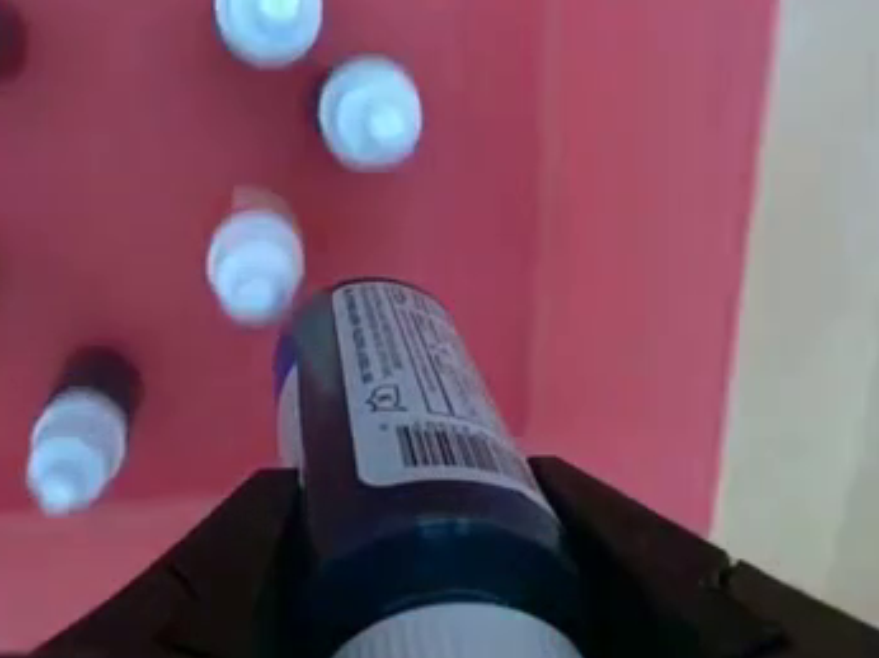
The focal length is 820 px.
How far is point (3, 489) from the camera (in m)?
0.20
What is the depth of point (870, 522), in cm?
23.4
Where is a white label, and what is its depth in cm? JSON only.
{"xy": [397, 461], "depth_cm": 8.4}
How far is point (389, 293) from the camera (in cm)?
12.9
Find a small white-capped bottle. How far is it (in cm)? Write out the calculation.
Position in the image: (257, 260)
Opposite edges: (212, 237), (300, 281)
Size in pixels = √((300 − 212)² + (281 − 237)²) = 98 px
Real size ≈ 1.8 cm
Distance from the camera = focal length × real size ÷ size in pixels = 820 × 1.8 ÷ 98 = 15.1 cm
